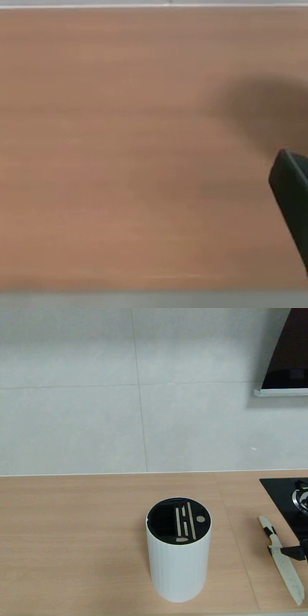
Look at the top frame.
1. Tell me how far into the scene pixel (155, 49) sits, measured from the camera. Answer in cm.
78.3 cm
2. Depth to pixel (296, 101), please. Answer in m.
0.695 m
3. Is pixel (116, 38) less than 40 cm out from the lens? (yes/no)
no
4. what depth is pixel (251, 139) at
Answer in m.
0.605 m
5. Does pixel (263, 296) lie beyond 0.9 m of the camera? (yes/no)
no
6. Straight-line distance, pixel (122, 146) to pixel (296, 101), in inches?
10.3 in
